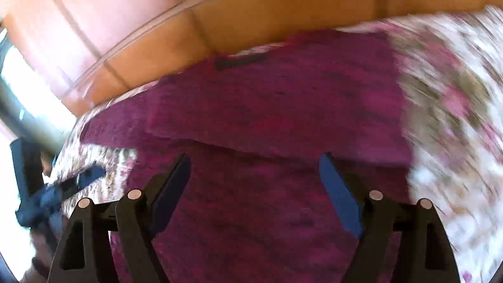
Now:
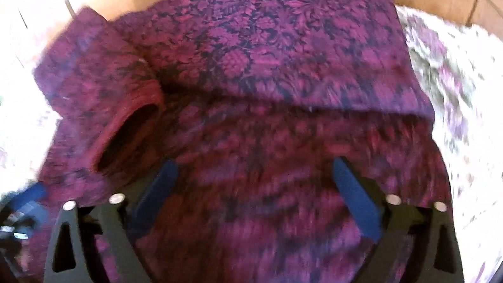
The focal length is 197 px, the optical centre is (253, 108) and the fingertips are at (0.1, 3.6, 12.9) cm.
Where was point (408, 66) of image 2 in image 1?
[397, 114]
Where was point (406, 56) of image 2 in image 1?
[396, 103]
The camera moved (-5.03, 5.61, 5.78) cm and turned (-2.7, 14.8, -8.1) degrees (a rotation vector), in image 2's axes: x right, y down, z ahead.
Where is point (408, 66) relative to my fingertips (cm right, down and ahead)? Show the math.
Same point in image 1: (397, 114)
Lens distortion: too large to triangulate
Estimated depth ≈ 13.7 cm
Right of the camera ≈ 14.5 cm
Down from the camera ≈ -3.8 cm
From the fingertips = (right, down, depth) - fingertips = (14.5, -3.8, 13.7) - (0.1, 3.6, 12.9) = (14.4, -7.4, 0.8) cm
Between the fingers? no
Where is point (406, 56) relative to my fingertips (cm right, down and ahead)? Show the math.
Same point in image 1: (396, 103)
Lens distortion: too large to triangulate
Estimated depth ≈ 14.2 cm
Right of the camera ≈ 14.8 cm
Down from the camera ≈ -5.0 cm
From the fingertips = (right, down, depth) - fingertips = (14.8, -5.0, 14.2) - (0.1, 3.6, 12.9) = (14.7, -8.6, 1.3) cm
Between the fingers? no
